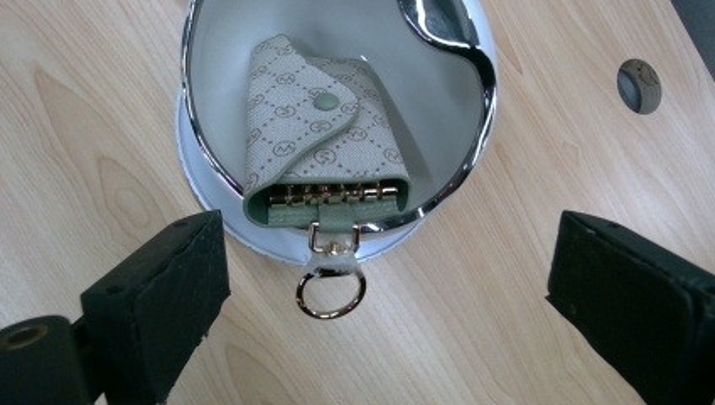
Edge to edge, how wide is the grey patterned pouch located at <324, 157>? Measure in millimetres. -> 57 mm
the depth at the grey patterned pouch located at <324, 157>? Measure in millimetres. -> 136 mm
